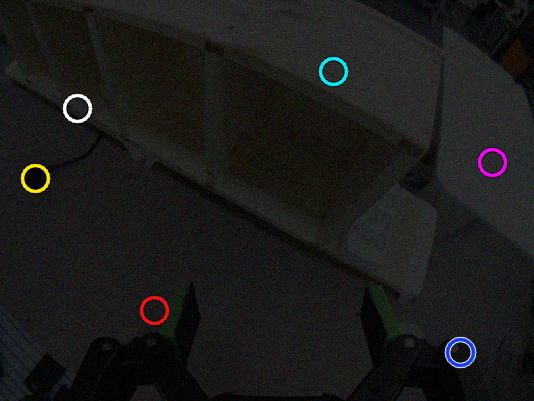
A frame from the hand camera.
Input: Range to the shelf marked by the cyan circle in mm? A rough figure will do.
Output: 247
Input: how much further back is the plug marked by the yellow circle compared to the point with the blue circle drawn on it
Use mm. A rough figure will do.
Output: 377
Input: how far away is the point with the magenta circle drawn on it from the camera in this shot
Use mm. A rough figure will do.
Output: 817
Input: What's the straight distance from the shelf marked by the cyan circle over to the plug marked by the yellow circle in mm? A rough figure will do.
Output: 553
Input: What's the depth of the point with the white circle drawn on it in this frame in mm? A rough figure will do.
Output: 499
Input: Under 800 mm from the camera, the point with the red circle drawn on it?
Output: yes
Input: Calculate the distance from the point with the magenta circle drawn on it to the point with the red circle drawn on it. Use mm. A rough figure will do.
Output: 1068
